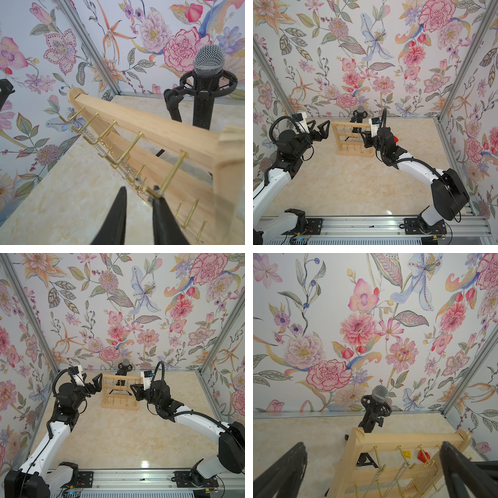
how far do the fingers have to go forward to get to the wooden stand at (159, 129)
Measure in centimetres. 2.1 centimetres
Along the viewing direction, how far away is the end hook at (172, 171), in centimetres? 8.3 centimetres
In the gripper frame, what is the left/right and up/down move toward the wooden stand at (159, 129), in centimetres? Right by 1.4 centimetres, up by 3.7 centimetres
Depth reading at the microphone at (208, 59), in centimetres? 22.5 centimetres
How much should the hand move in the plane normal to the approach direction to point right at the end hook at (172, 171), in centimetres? Right by 2.0 centimetres, up by 2.3 centimetres
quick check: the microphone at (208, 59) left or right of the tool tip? Right
